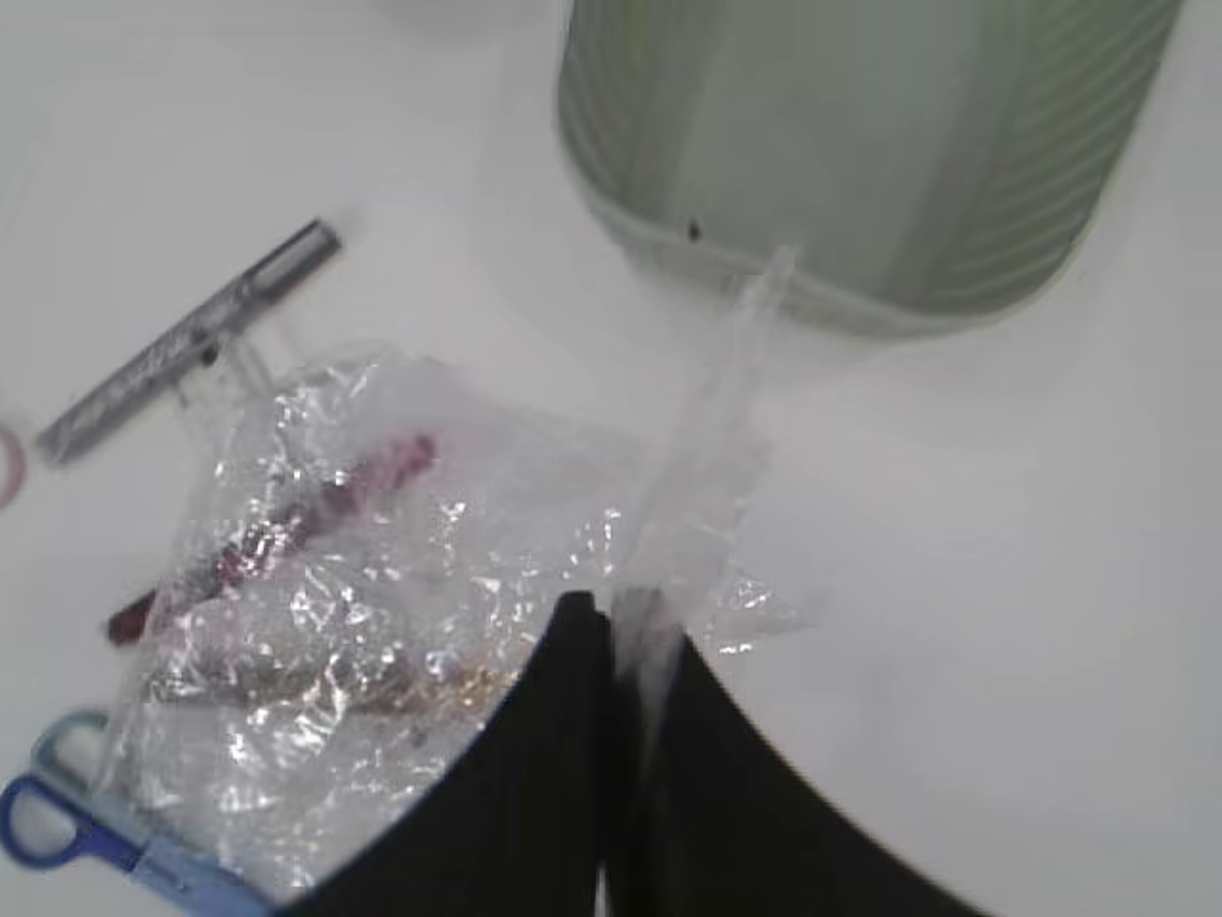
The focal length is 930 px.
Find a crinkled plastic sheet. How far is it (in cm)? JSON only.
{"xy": [392, 524], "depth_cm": 34.5}
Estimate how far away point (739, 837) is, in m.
0.068
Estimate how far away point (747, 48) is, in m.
0.350
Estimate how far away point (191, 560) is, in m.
0.344
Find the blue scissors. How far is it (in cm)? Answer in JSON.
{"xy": [111, 835], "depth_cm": 33.1}
